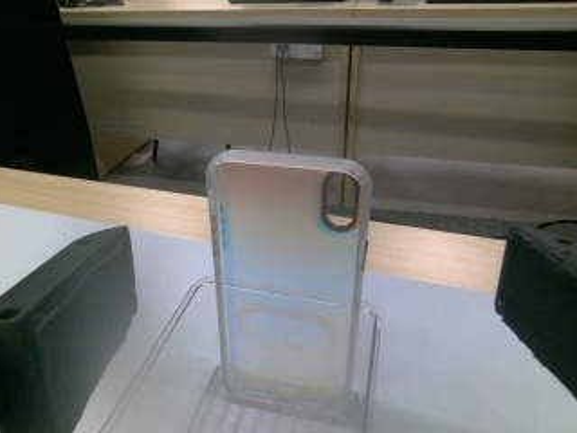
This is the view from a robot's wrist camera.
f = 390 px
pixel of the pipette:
Not in this picture.
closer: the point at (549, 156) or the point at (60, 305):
The point at (60, 305).
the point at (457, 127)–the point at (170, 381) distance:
1.33 metres.
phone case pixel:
(287, 278)
